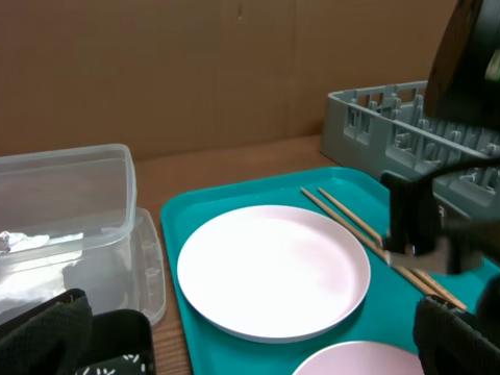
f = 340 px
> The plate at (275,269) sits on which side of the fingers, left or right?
I'm going with right.
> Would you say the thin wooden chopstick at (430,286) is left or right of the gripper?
Right for the thin wooden chopstick at (430,286).
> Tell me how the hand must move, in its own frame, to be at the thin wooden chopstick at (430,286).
You'd move 170 millimeters to the right, 154 millimeters down and 178 millimeters forward.
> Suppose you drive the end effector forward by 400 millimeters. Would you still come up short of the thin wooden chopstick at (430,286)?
No
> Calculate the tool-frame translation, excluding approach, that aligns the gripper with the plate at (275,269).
The in-plane displacement from the gripper axis to the plate at (275,269) amounts to 22 millimeters to the right and 154 millimeters down.
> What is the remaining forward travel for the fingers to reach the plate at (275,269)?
204 millimeters more.
